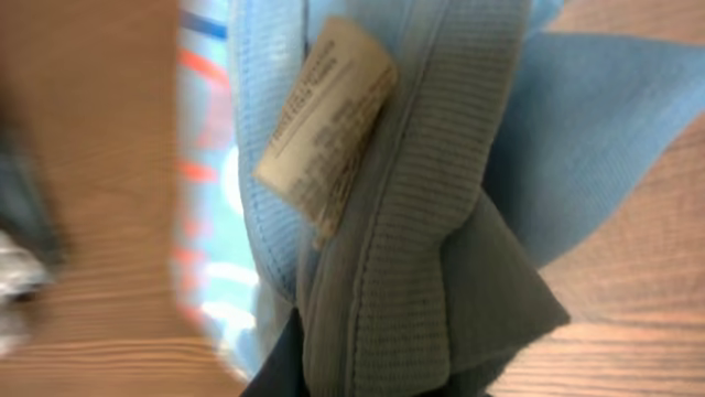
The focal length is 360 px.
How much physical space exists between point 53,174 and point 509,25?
1.025ft

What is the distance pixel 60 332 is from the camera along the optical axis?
1.029 feet

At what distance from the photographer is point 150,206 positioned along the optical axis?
9.53 inches

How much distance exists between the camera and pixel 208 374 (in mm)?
274

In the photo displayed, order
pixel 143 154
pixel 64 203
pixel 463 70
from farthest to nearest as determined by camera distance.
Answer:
1. pixel 64 203
2. pixel 143 154
3. pixel 463 70

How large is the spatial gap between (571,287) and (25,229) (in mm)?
371

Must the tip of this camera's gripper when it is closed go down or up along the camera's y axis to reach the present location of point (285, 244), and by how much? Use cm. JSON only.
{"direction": "up", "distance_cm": 2.0}

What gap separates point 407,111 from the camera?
8.2cm

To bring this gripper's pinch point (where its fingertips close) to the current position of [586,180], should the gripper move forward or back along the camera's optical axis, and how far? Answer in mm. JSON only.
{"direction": "forward", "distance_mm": 51}

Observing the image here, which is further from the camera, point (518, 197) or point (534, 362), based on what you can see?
point (534, 362)

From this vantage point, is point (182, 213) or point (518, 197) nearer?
point (518, 197)

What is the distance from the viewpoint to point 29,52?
233 mm

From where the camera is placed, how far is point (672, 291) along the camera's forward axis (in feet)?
0.545

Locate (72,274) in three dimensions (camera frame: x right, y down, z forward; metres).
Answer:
(-0.227, 0.060, 0.286)

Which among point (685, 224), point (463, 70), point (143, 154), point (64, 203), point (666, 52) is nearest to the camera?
point (463, 70)

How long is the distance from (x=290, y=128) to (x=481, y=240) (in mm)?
57

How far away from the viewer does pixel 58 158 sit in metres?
0.253

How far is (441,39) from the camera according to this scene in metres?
0.083

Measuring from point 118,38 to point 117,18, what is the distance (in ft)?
0.035

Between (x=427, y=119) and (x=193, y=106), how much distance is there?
17.5cm

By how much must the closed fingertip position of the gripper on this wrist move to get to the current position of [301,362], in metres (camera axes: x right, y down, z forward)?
(-0.008, -0.004, -0.031)

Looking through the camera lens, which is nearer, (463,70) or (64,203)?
(463,70)

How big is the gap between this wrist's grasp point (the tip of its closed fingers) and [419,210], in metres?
0.040

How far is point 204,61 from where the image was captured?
0.199m

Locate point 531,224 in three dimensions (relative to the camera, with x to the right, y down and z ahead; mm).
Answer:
(76, 11, 153)

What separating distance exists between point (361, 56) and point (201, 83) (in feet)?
0.482

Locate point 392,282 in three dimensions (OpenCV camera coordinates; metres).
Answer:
(0.008, 0.017, 0.073)
